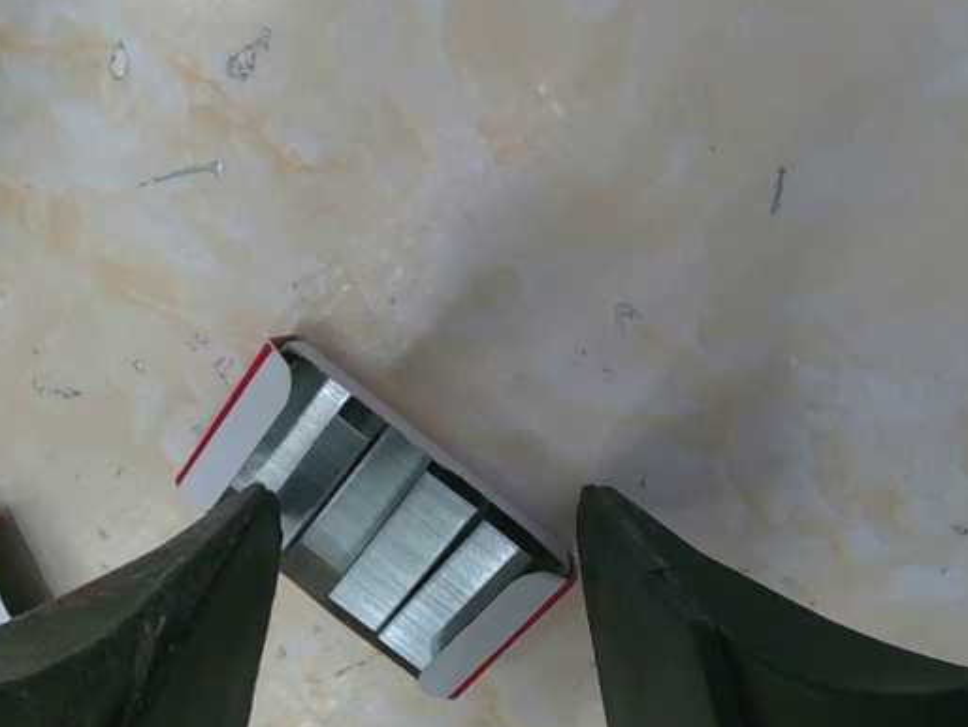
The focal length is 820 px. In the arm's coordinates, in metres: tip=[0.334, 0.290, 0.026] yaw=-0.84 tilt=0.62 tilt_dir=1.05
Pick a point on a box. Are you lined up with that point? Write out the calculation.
Box: pixel (415, 554)
Spot straight below the gripper: (432, 499)
Gap right in the image ≈ -0.004 m
Gap up in the image ≈ -0.012 m
Image right, in the arm's axes = (cos(yaw), sin(yaw)) = (cos(-0.84), sin(-0.84)) = (0.667, -0.745)
Image up, in the arm's axes = (-sin(yaw), cos(yaw)) = (0.745, 0.667)
Move = gap right × image right + gap up × image up = -0.004 × (0.667, -0.745) + (-0.012) × (0.745, 0.667) = (-0.012, -0.005) m
Target = tip + move = (0.334, 0.290) + (-0.012, -0.005) = (0.322, 0.285) m
Length of the move = √((-0.012)² + (-0.005)²) = 0.013 m
Lined up (within 0.02 m)? 0.013 < 0.02, so yes
